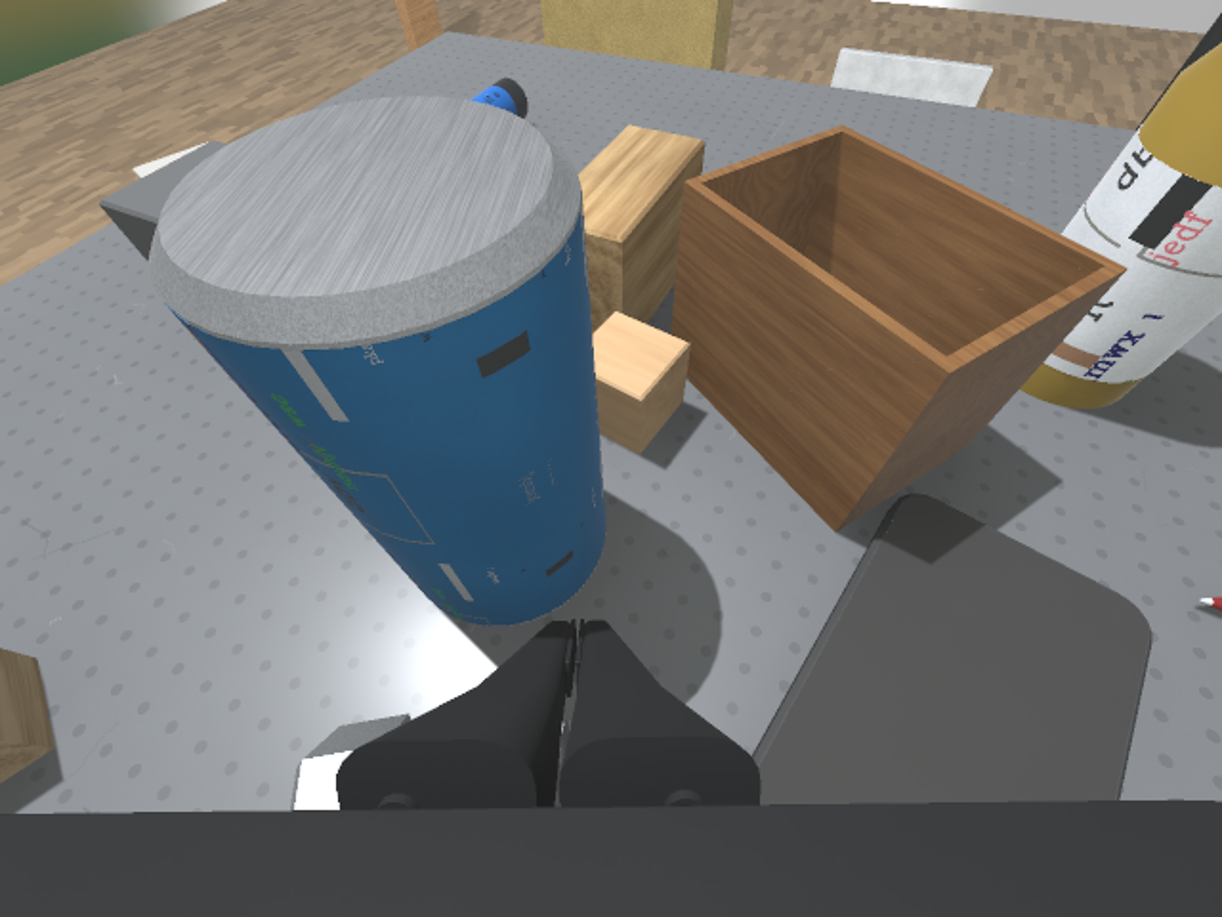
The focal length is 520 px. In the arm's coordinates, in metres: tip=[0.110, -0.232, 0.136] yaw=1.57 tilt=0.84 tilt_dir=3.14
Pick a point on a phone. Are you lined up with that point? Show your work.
Phone: at (959, 677)
Where the gripper would land if it went straight down: (589, 673)
Gap right in the image ≈ 0.101 m
Gap up in the image ≈ -0.005 m
Image right, in the arm's axes = (cos(yaw), sin(yaw)) = (cos(1.57), sin(1.57)) = (0.001, 1.000)
Image up, in the arm's axes = (-sin(yaw), cos(yaw)) = (-1.000, 0.001)
Move = gap right × image right + gap up × image up = 0.101 × (0.001, 1.000) + (-0.005) × (-1.000, 0.001) = (0.005, 0.101) m
New position = tip + move = (0.110, -0.232) + (0.005, 0.101) = (0.115, -0.131) m
Length of the move = √(0.005² + 0.101²) = 0.101 m
Lined up (within 0.02 m)? 0.101 ≥ 0.02, so no
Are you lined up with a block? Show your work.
Block: at (636, 379)
Where the gripper would land if it went straight down: (589, 673)
Gap right in the image ≈ 0.017 m
Gap up in the image ≈ 0.087 m
Image right, in the arm's axes = (cos(yaw), sin(yaw)) = (cos(1.57), sin(1.57)) = (0.001, 1.000)
Image up, in the arm's axes = (-sin(yaw), cos(yaw)) = (-1.000, 0.001)
Move = gap right × image right + gap up × image up = 0.017 × (0.001, 1.000) + 0.087 × (-1.000, 0.001) = (-0.087, 0.017) m
New position = tip + move = (0.110, -0.232) + (-0.087, 0.017) = (0.023, -0.215) m
Length of the move = √((-0.087)² + 0.017²) = 0.089 m
Lined up (within 0.02 m)? 0.089 ≥ 0.02, so no
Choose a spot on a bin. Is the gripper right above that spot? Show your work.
Bin: at (835, 350)
Where the gripper would land if it went straight down: (589, 673)
Gap right in the image ≈ 0.069 m
Gap up in the image ≈ 0.067 m
Image right, in the arm's axes = (cos(yaw), sin(yaw)) = (cos(1.57), sin(1.57)) = (0.001, 1.000)
Image up, in the arm's axes = (-sin(yaw), cos(yaw)) = (-1.000, 0.001)
Move = gap right × image right + gap up × image up = 0.069 × (0.001, 1.000) + 0.067 × (-1.000, 0.001) = (-0.067, 0.069) m
New position = tip + move = (0.110, -0.232) + (-0.067, 0.069) = (0.043, -0.163) m
Length of the move = √((-0.067)² + 0.069²) = 0.096 m
Lined up (within 0.02 m)? 0.096 ≥ 0.02, so no
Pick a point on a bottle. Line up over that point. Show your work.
Bottle: at (1158, 241)
Where the gripper would land if it went straight down: (589, 673)
Gap right in the image ≈ 0.174 m
Gap up in the image ≈ 0.105 m
Image right, in the arm's axes = (cos(yaw), sin(yaw)) = (cos(1.57), sin(1.57)) = (0.001, 1.000)
Image up, in the arm's axes = (-sin(yaw), cos(yaw)) = (-1.000, 0.001)
Move = gap right × image right + gap up × image up = 0.174 × (0.001, 1.000) + 0.105 × (-1.000, 0.001) = (-0.105, 0.174) m
New position = tip + move = (0.110, -0.232) + (-0.105, 0.174) = (0.005, -0.058) m
Length of the move = √((-0.105)² + 0.174²) = 0.203 m
Lined up already (within 0.02 m)? 0.203 ≥ 0.02, so no
